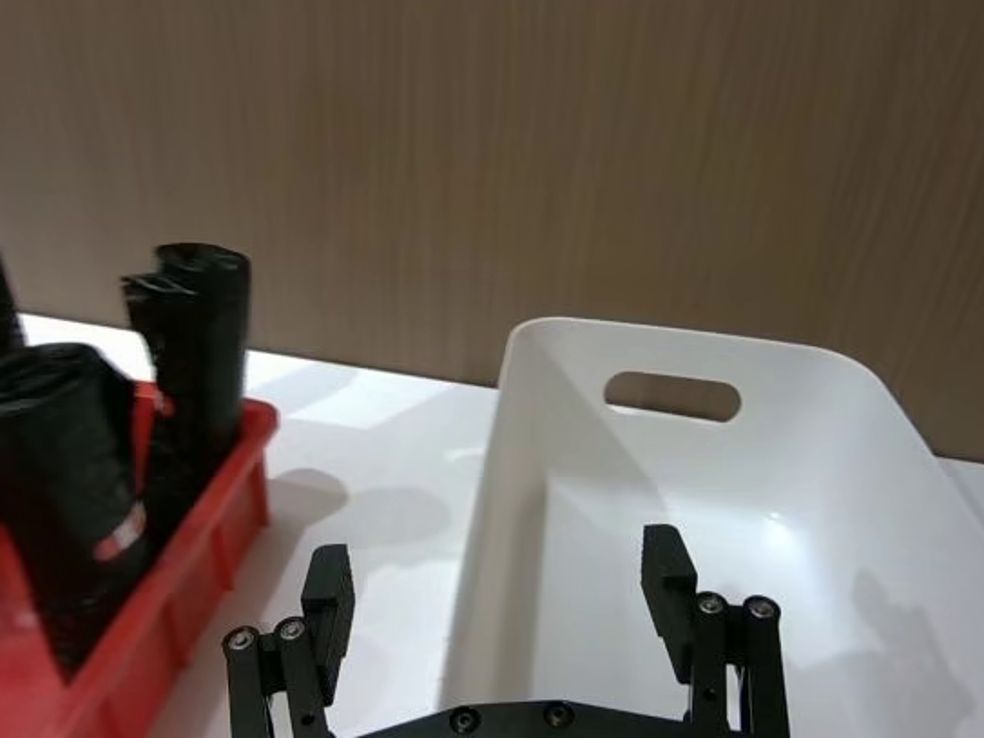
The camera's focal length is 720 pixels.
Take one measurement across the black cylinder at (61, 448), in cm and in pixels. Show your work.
Real size ≈ 10.7 cm
Edge pixels: (25, 350), (120, 605)
Size in pixels = √((120 - 25)² + (605 - 350)²) = 272 px
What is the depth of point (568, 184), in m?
0.470
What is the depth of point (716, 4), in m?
0.404
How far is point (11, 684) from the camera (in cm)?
31.8
